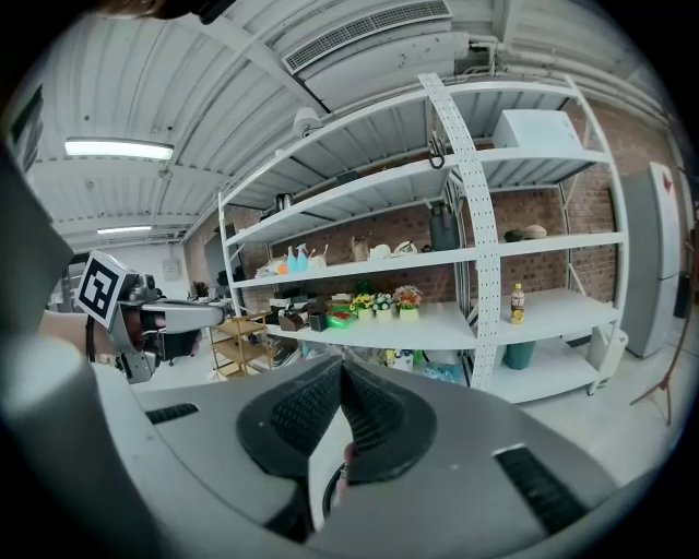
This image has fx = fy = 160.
The depth of the surface at x=359, y=182 is 0.75 m.
The surface at x=401, y=335 sits 0.87 m from the camera.
The surface at x=401, y=335 and the surface at x=253, y=216 sit about 2.39 m from each other.
The depth at the surface at x=437, y=352 is 1.23 m.
Measured point to point, the surface at x=359, y=182 and the surface at x=244, y=296 are 2.63 m apart.
